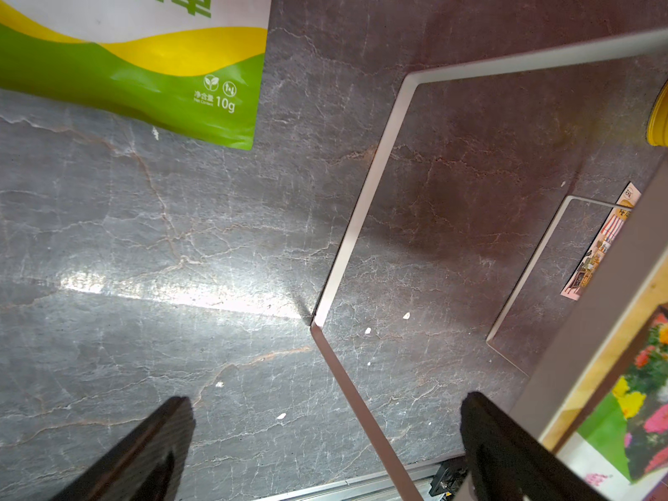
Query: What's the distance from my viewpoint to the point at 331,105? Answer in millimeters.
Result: 188
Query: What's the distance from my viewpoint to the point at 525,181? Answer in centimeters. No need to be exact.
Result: 31
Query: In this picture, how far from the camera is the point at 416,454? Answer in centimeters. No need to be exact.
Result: 44
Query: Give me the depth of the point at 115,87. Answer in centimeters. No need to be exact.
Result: 13
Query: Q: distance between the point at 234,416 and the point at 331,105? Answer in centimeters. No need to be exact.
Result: 26
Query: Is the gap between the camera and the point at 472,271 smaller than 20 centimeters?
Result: no
